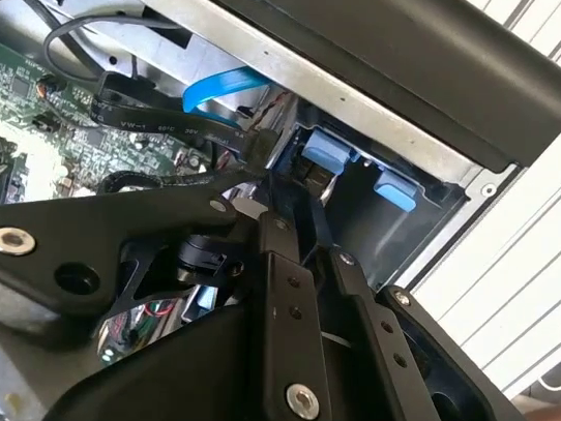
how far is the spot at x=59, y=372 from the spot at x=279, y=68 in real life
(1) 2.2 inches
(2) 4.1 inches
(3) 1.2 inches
2

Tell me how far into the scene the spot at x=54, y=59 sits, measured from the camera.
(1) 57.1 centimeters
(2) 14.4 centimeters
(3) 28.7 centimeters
3

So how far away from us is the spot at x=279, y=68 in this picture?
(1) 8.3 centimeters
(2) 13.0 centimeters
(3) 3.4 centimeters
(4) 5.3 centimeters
2

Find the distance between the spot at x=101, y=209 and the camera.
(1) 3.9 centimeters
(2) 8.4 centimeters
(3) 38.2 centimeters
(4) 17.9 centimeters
2

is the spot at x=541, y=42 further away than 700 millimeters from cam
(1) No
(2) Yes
1

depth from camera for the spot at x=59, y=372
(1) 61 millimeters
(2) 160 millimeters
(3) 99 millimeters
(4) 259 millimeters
1

